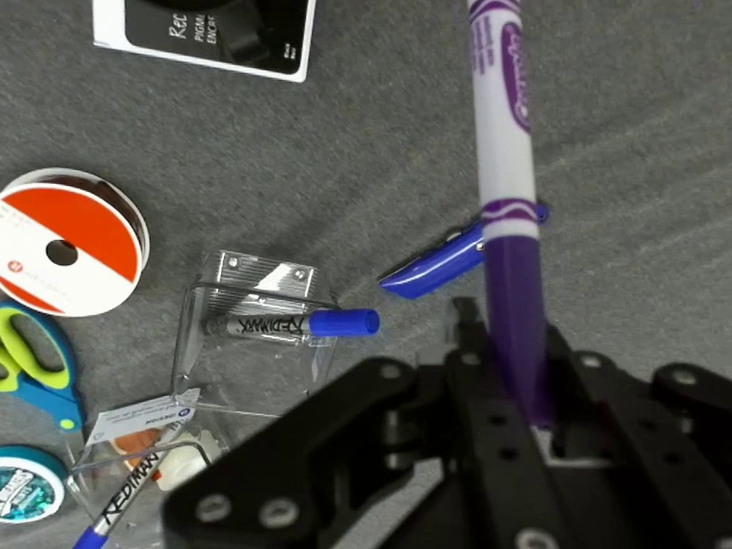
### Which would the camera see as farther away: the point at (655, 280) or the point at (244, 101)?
The point at (655, 280)

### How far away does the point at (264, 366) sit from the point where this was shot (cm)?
48.8 centimetres

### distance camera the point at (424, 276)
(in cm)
44.2 centimetres

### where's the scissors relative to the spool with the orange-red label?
just below it in the image

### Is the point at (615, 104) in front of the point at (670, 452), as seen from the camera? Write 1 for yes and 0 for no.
0

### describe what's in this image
A black gripper holds a purple and white Crayola marker above a grey surface with clear containers, blue-capped markers, a ribbon spool, scissors and other small supplies.

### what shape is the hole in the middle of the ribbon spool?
round

